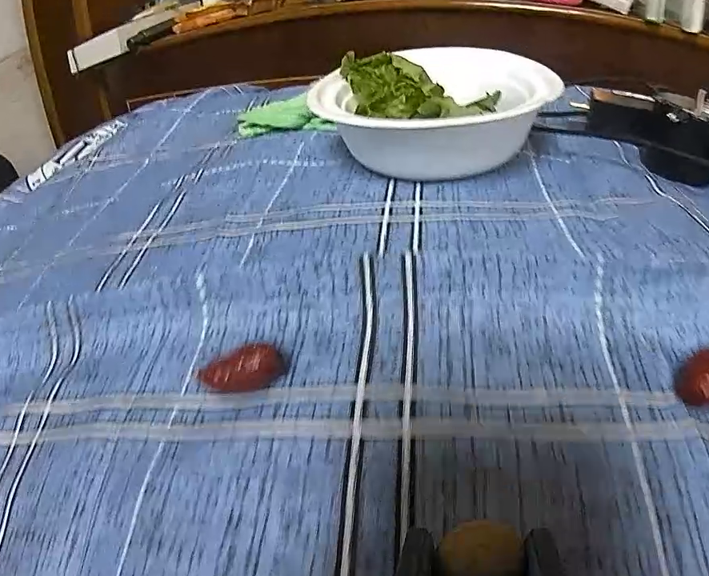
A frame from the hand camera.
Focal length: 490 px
Input: Which is nearer to us in this shot, pixel (650, 197) or pixel (159, 198)? Answer in a sentence.
Output: Between pixel (650, 197) and pixel (159, 198), the one more in the foreground is pixel (650, 197).
Input: Tell me the distance between the camera and pixel (296, 29). (Unit: millimeters) Tell me briefly.
Output: The range from the camera to pixel (296, 29) is 672 millimetres.
Input: Tell me the distance from the viewpoint to pixel (637, 70). (Unit: millimeters) Tell me briefly.
Output: Along the camera's viewing axis, pixel (637, 70) is 527 millimetres out.
Input: distance from pixel (296, 29) to pixel (588, 433) (millimeters)? Answer in a sentence.
Output: A string stretched from pixel (296, 29) to pixel (588, 433) would measure 715 millimetres.
Input: Depth estimate for pixel (72, 288), please. (Unit: millimeters) Tell me briefly.
Output: Pixel (72, 288) is at a depth of 255 millimetres.
